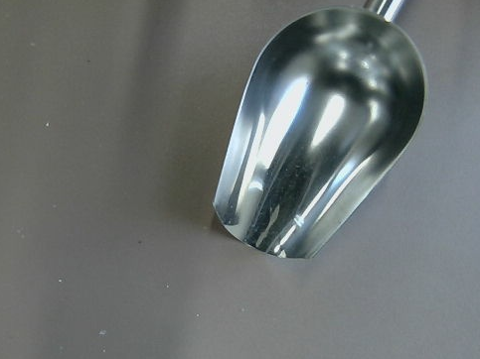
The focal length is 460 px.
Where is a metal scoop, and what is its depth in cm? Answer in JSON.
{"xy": [329, 114], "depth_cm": 27.3}
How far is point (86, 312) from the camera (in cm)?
30.4
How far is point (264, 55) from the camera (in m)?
0.261
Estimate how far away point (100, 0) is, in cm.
30.4
